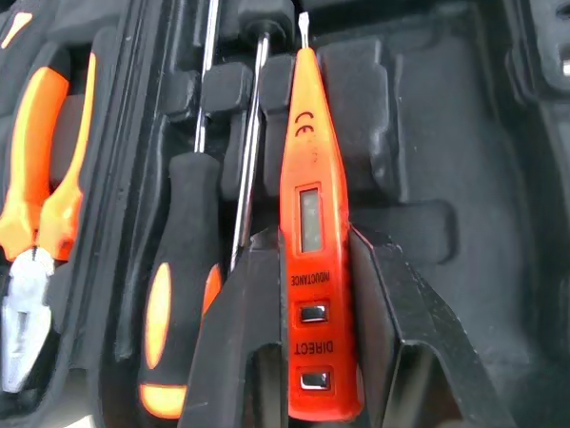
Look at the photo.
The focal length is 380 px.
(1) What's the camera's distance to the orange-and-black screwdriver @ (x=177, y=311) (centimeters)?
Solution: 11.0 centimetres
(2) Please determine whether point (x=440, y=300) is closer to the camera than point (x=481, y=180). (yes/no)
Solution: Yes
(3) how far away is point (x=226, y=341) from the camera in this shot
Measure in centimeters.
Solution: 6.1 centimetres
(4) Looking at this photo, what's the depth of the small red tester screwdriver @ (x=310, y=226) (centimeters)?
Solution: 9.4 centimetres
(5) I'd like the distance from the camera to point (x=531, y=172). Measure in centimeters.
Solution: 10.2 centimetres
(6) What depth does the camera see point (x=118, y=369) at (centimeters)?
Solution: 11.1 centimetres
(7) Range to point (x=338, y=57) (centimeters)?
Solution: 11.7 centimetres
